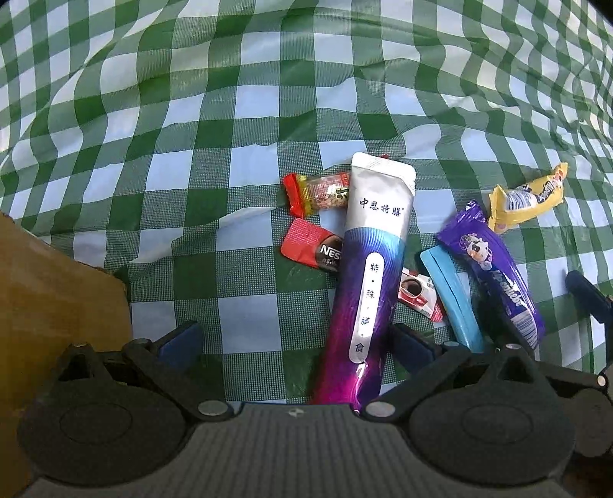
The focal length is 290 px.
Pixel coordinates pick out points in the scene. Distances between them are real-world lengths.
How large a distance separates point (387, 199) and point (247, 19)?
0.164 metres

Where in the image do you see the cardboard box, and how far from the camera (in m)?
(57,291), 0.086 m

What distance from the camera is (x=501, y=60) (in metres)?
0.189

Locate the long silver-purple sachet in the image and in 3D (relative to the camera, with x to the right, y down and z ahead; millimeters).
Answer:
[368,276], at (33, 10, 133)

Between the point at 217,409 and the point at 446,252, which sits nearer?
the point at 217,409

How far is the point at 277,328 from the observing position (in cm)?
14.2

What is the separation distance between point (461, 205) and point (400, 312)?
0.084 metres

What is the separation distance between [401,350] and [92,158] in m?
0.248

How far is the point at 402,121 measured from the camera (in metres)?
0.181

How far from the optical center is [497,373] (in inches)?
2.58

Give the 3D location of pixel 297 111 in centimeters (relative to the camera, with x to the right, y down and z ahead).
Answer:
(-0.1, -10.0, 18.0)

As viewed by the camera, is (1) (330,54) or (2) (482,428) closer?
(2) (482,428)

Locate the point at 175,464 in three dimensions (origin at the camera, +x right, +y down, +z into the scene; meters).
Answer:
(-0.023, 0.039, 0.039)

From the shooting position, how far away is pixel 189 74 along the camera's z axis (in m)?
0.176

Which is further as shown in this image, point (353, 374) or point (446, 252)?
point (446, 252)

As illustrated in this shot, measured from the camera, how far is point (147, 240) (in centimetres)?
15.4

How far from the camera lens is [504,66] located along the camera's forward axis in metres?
0.193

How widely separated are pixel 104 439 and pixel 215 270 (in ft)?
0.376

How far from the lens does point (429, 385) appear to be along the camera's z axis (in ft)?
0.218
